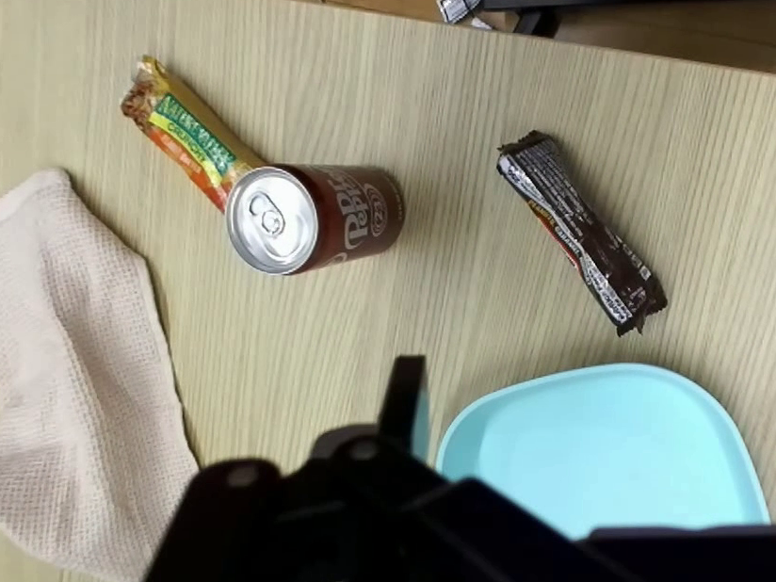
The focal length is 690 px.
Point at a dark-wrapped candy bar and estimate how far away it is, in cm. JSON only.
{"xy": [583, 234], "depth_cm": 36.9}
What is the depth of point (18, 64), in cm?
50.5
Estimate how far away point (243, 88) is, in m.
0.452
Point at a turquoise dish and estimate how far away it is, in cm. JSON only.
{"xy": [628, 451], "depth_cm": 41.7}
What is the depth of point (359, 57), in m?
0.424
